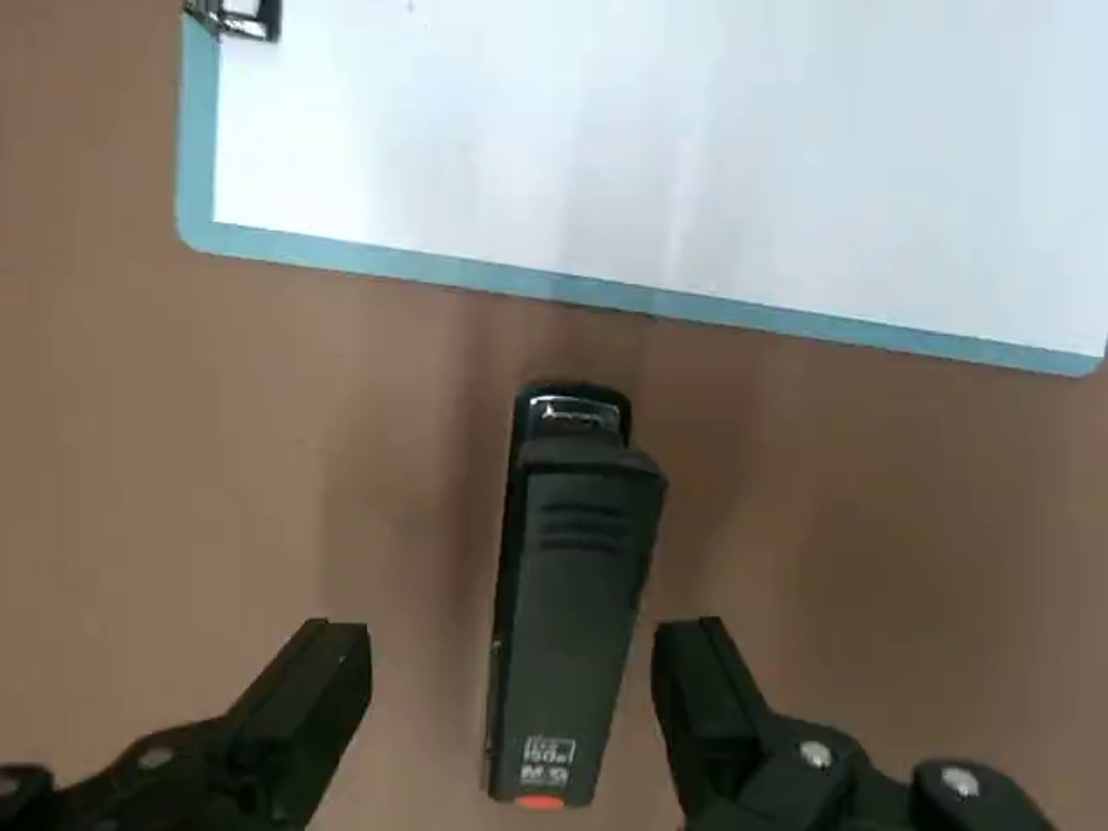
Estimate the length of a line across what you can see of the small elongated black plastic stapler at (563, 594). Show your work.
True span ≈ 3.4 cm
Edges: (495, 587), (639, 602)
Apparent span = √((639 - 495)² + (602 - 587)²) = 145 px
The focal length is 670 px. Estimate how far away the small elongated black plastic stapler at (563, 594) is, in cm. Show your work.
Depth = focal length · true span / apparent span = 670 · 3.4 / 145 = 15.7 cm
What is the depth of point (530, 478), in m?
0.140
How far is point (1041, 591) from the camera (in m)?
0.244
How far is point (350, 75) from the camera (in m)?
0.202
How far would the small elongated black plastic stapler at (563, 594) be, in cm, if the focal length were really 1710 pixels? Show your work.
Depth = focal length · true span / apparent span = 1710 · 3.4 / 145 = 40.1 cm
